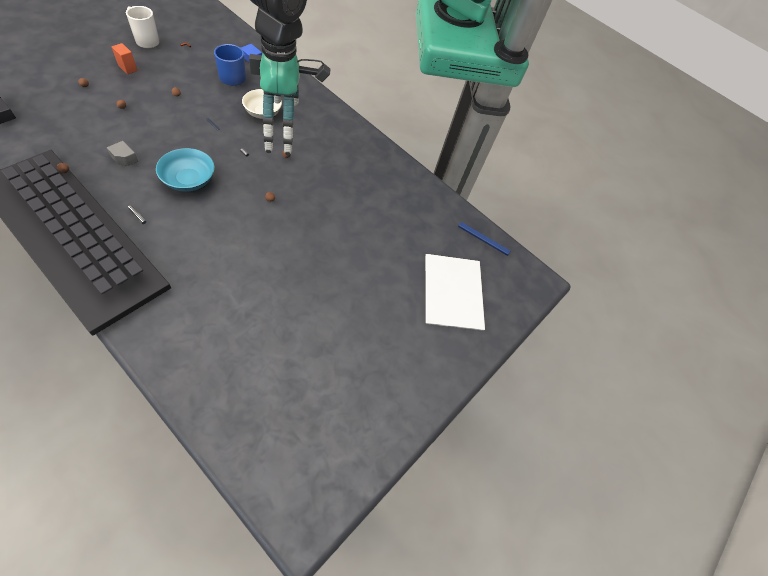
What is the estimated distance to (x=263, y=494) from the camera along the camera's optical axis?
73.8 cm

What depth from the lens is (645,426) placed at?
172.4 cm

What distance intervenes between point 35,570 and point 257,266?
3.564ft

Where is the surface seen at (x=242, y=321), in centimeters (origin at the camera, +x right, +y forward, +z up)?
(-28.0, 88.7, -6.6)

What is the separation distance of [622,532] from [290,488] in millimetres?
1319

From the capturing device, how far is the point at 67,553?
1.25 m

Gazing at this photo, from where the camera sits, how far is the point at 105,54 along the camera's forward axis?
3.999ft

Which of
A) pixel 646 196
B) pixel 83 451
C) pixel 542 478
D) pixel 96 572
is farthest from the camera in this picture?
pixel 646 196

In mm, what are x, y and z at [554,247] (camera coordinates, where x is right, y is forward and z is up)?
(807, 2123, 192)

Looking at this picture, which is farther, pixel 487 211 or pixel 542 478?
pixel 487 211

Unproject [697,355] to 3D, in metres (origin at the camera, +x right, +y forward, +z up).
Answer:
(1.352, 1.935, -0.291)

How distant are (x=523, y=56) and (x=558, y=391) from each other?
3.954 feet

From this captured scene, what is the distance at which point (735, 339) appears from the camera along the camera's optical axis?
201.4 centimetres

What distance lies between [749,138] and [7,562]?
4117 mm

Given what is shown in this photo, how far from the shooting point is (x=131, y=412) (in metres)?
1.46

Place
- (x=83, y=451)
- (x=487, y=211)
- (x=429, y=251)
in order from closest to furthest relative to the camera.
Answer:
(x=429, y=251) < (x=83, y=451) < (x=487, y=211)

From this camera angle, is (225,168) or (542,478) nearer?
(225,168)

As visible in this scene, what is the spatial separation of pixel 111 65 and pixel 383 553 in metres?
1.59

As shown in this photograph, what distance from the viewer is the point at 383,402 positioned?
0.85 meters

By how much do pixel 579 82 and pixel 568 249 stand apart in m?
1.42

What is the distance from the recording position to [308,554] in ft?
2.31

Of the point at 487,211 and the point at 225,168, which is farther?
the point at 487,211

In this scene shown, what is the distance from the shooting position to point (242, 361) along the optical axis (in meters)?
0.85
